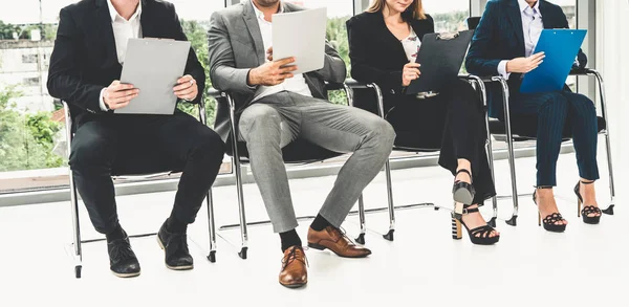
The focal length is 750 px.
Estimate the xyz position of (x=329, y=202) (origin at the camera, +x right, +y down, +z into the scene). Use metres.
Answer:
(0.06, 0.18, 2.78)

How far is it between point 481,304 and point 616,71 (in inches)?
135

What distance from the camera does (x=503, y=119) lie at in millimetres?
3289

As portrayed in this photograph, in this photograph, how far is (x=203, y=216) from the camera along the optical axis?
3.77 metres

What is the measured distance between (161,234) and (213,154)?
1.38 feet

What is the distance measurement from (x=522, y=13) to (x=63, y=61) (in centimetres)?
200

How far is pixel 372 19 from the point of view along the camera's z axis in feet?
10.3

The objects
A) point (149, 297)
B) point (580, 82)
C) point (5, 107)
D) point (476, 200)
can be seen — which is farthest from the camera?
point (580, 82)

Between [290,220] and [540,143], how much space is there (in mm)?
1197

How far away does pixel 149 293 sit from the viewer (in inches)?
96.3

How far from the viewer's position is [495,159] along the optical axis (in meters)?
5.41

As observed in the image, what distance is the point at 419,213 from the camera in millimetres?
3607

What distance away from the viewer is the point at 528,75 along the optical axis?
3.20 m

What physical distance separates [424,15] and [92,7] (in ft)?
4.62

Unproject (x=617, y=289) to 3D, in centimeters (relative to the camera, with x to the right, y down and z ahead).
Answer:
(95, 43, 235)

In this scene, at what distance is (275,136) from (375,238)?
749mm

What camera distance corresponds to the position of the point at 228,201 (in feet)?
13.8

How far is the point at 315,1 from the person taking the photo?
4.86 metres

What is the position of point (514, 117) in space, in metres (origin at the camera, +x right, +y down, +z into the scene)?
(0.87, -0.16, 3.25)

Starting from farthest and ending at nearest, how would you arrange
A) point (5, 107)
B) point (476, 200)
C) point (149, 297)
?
point (5, 107) → point (476, 200) → point (149, 297)

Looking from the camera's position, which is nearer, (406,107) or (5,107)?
(406,107)

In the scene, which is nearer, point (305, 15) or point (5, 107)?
point (305, 15)

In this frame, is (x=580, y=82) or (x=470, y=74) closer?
(x=470, y=74)
